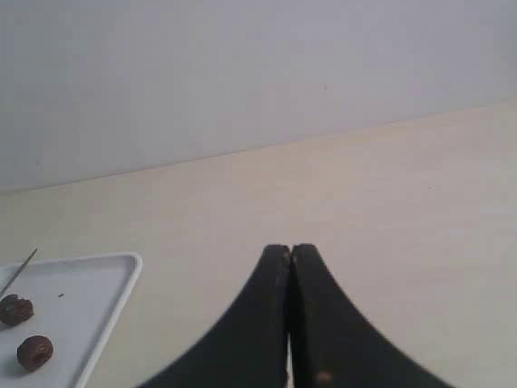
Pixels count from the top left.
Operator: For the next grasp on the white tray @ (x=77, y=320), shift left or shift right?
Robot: left
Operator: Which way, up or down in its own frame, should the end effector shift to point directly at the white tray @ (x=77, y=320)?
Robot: down
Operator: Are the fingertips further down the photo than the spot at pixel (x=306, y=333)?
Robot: no
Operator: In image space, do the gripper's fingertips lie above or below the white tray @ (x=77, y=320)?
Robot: above
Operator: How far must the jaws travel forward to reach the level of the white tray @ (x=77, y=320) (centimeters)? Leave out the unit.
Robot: 25.0
